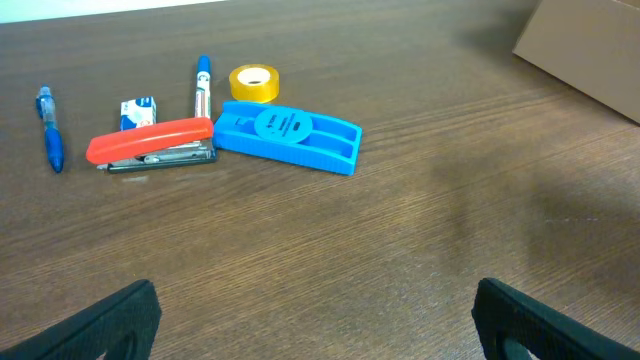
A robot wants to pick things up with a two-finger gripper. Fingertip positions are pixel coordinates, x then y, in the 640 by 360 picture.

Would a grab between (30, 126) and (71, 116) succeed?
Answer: Yes

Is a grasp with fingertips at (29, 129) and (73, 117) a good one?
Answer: Yes

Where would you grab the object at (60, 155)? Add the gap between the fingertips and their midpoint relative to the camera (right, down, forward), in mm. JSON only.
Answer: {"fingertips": [[35, 134], [71, 123]], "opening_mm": 31, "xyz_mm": [-261, -51, 314]}

